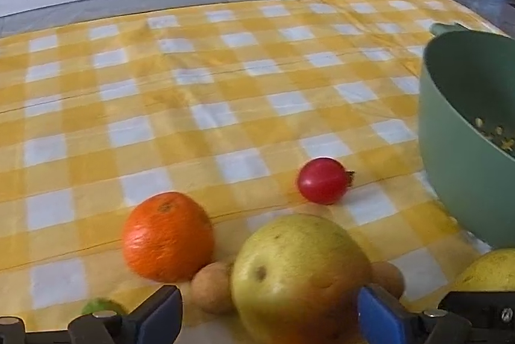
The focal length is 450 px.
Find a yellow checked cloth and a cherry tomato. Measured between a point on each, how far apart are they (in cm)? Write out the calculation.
Yellow checked cloth: pixel (26, 120), depth ≈ 30.2 cm
Cherry tomato: pixel (323, 179), depth ≈ 26.3 cm
Offset in the image plane ≈ 22.0 cm
Depth offset = 30.2 - 26.3 = 3.9 cm
Distance = √(offset in the image plane² + depth offset²) = √(22.0² + 3.9²) = 22.3 cm
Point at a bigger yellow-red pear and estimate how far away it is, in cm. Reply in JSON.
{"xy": [301, 285], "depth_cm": 16.2}
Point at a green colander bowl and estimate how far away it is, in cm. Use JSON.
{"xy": [479, 200], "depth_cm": 22.9}
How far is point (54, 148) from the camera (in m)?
0.284
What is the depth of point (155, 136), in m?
0.302
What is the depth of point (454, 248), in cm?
25.7
